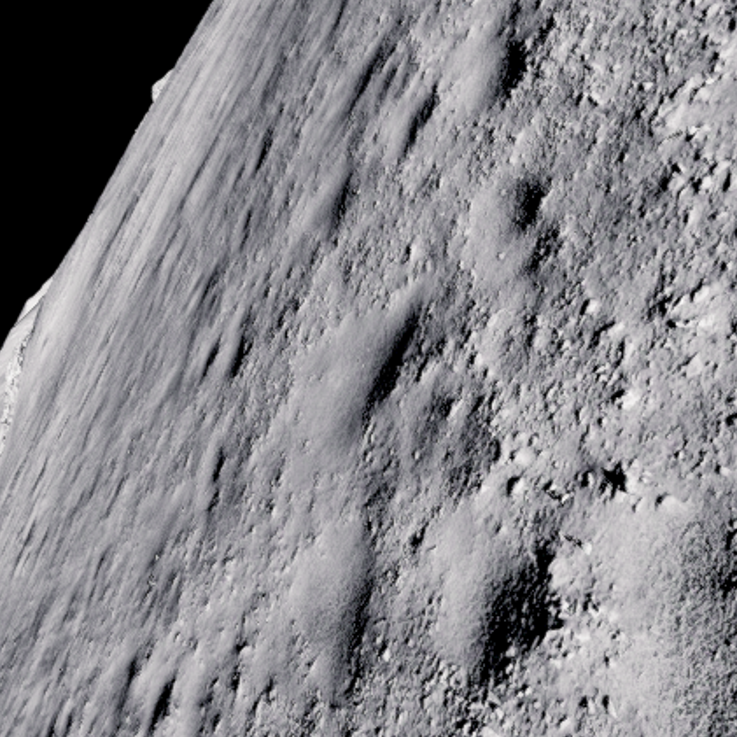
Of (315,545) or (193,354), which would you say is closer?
(315,545)

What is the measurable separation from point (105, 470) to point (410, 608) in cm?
902

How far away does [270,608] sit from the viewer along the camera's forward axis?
417cm

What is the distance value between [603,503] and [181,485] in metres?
5.47

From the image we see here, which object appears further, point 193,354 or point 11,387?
point 11,387

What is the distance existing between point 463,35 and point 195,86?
24.0 meters

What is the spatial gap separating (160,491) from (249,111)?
819cm

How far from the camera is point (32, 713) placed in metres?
8.58

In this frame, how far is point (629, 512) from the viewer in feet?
7.76

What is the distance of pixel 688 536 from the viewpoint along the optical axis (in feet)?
7.10

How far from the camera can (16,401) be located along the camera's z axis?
3368cm

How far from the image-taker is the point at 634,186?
116 inches

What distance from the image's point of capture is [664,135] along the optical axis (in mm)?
2923

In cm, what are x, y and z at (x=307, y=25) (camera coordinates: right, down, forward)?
(-114, -611, 1005)

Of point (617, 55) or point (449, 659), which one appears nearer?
point (449, 659)

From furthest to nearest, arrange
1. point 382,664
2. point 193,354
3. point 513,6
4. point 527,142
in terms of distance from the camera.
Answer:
point 193,354
point 513,6
point 527,142
point 382,664

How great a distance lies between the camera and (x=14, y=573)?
15108 mm

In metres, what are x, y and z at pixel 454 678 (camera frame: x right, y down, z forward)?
(0.40, 1.49, 2.71)

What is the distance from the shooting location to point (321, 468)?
4.31 metres

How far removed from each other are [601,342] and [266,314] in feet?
14.2

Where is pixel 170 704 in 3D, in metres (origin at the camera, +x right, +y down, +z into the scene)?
(-1.82, 3.07, 4.90)

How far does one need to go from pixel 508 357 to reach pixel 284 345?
3004 mm

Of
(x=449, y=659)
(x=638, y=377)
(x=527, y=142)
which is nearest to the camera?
(x=638, y=377)
